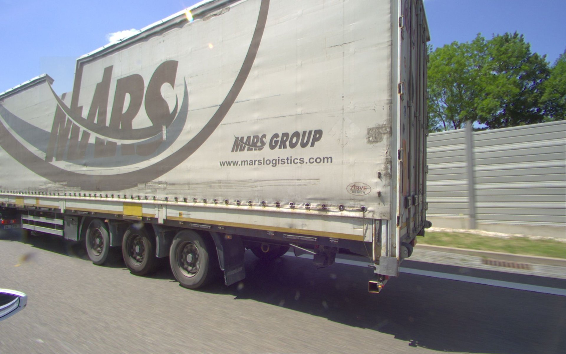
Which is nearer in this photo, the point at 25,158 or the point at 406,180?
the point at 406,180

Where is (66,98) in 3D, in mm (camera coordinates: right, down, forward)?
(-4722, -1758, 6288)

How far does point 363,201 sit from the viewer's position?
286cm

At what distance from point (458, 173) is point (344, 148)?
7.20 metres

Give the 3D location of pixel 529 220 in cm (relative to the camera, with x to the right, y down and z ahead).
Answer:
(643, 96, 757)

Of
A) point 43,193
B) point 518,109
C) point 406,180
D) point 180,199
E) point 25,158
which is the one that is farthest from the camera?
point 518,109

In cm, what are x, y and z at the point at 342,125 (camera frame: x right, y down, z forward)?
(62, -57, 299)

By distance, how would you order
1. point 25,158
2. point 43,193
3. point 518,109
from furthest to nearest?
1. point 518,109
2. point 25,158
3. point 43,193

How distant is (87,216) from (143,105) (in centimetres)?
287

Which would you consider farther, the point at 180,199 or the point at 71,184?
the point at 71,184

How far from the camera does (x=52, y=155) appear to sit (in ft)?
21.5

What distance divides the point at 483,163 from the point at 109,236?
31.0ft

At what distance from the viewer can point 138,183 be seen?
480cm

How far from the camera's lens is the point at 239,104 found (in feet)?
12.1

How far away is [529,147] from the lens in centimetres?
748

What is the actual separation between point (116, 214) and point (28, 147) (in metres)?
4.21

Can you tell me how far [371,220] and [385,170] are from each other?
0.49 meters

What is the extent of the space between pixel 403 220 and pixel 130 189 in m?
4.35

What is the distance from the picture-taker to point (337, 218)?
3.00 meters

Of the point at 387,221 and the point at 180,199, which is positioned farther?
the point at 180,199

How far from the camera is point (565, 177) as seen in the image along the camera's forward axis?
7.09 m

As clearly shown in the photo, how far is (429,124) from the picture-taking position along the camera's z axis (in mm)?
2627

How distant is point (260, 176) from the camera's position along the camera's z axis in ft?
11.5
